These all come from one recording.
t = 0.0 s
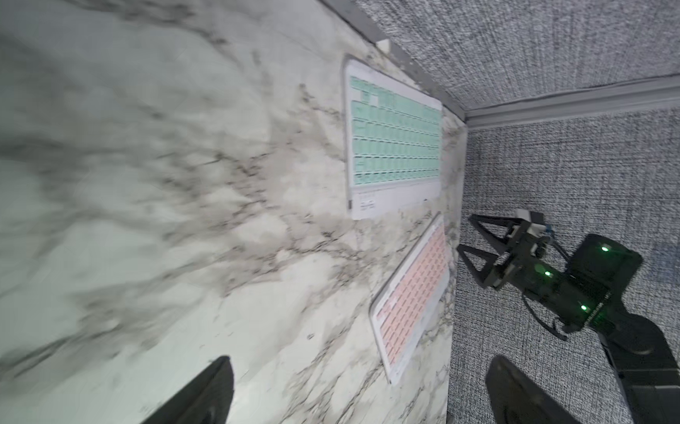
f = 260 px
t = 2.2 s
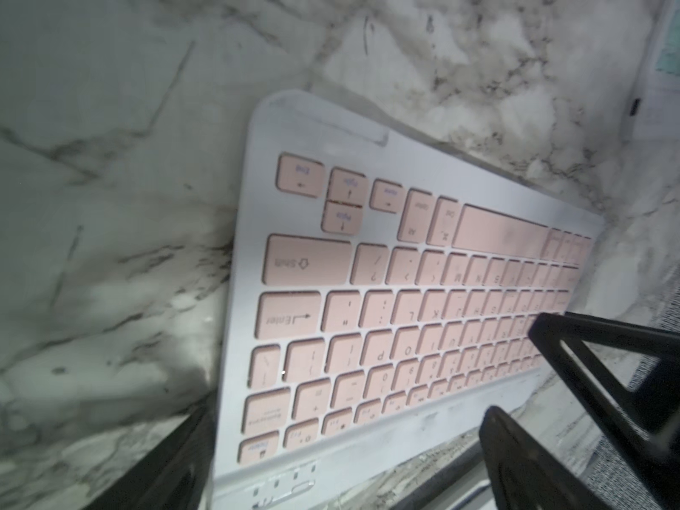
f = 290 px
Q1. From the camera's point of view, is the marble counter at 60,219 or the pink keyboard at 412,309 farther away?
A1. That's the pink keyboard.

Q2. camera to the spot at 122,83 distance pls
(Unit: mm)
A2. Somewhere near 63 mm.

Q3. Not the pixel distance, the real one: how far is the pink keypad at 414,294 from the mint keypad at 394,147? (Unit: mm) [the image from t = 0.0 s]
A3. roughly 225 mm

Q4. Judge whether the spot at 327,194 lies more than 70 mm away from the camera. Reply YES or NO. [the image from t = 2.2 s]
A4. YES

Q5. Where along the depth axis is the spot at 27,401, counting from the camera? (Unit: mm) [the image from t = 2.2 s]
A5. The depth is 73 mm.

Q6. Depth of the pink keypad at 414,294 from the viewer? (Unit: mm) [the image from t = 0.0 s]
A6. It's roughly 409 mm from the lens.

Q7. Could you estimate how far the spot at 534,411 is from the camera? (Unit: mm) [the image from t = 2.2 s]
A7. 266 mm, roughly.

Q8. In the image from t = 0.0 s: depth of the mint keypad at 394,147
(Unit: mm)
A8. Somewhere near 326 mm.

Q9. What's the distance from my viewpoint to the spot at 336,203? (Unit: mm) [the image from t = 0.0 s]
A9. Looks like 259 mm.

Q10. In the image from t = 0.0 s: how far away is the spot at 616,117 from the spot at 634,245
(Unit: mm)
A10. I get 225 mm.

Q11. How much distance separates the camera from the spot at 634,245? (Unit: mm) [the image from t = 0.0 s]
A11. I'd say 437 mm.

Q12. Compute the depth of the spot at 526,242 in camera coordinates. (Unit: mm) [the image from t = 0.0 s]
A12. Roughly 360 mm from the viewpoint.

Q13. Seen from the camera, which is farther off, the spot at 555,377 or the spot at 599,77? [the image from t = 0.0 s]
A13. The spot at 555,377 is the more distant one.

